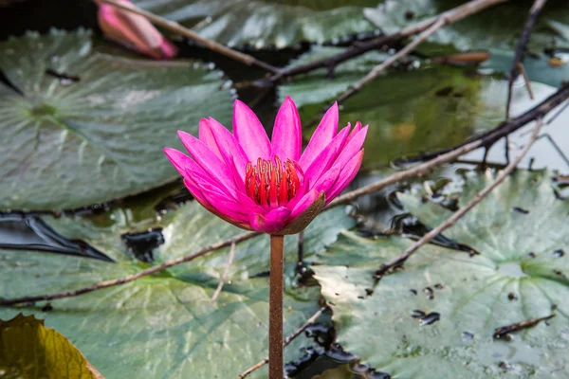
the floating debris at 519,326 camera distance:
65.6 centimeters
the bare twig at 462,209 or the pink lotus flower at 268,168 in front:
The pink lotus flower
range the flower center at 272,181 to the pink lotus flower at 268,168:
1.7 centimeters
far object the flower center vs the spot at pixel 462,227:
The spot at pixel 462,227
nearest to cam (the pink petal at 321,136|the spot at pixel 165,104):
The pink petal at 321,136
